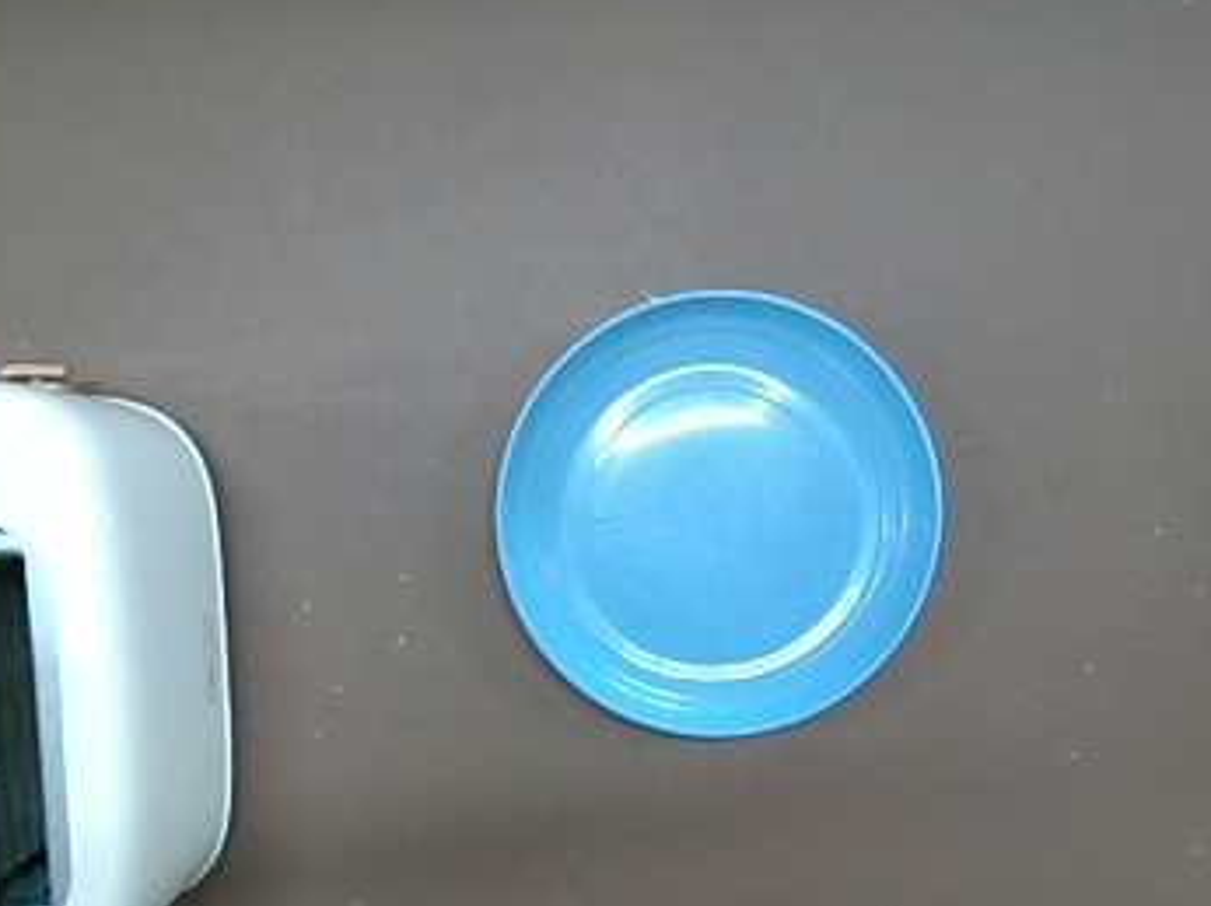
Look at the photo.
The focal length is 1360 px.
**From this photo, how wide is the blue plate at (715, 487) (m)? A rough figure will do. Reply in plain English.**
The real width of the blue plate at (715, 487) is roughly 0.20 meters.

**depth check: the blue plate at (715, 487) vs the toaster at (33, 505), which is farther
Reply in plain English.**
In terms of distance to the camera, between the blue plate at (715, 487) and the toaster at (33, 505) the larger belongs to the blue plate.

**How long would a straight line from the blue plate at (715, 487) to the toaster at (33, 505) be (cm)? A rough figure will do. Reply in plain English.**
The real-world distance between the blue plate at (715, 487) and the toaster at (33, 505) is approximately 30 centimeters.

